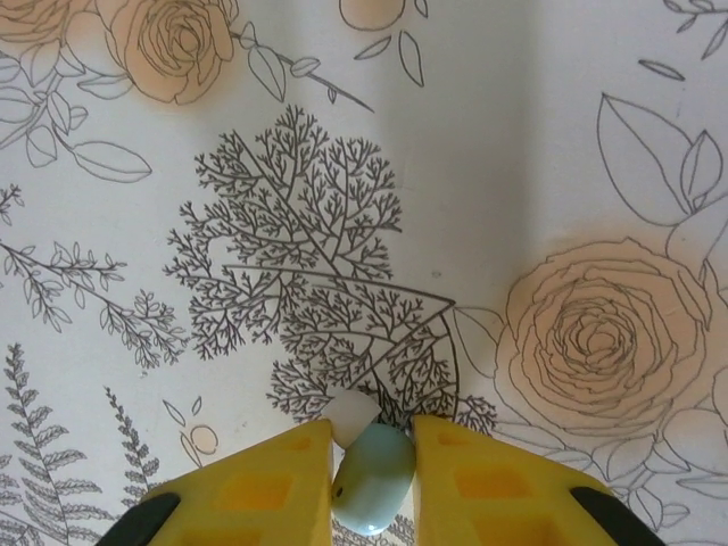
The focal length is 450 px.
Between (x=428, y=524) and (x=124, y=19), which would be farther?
(x=124, y=19)

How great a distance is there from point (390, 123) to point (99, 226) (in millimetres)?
72

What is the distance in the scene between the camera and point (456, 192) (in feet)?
0.280

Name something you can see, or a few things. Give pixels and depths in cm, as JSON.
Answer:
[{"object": "pale-blue earbud", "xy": [370, 488], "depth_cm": 8.5}]

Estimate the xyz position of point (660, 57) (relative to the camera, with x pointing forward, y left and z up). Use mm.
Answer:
(75, -50, 37)

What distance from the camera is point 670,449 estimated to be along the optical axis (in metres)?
0.084

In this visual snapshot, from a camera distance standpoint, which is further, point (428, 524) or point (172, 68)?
point (172, 68)

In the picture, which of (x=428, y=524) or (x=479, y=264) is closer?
(x=428, y=524)

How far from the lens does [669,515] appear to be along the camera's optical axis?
8.6 centimetres

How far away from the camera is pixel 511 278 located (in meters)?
0.086

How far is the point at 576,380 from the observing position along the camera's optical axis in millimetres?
86

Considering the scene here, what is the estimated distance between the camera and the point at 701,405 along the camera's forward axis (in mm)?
82

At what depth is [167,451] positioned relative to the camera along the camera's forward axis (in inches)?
4.29

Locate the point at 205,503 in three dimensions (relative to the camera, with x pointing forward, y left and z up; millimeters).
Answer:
(61, 23, -32)

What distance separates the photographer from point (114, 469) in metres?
0.113

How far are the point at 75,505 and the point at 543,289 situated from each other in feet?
0.431

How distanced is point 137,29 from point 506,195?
0.085 metres

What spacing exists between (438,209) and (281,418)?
58mm
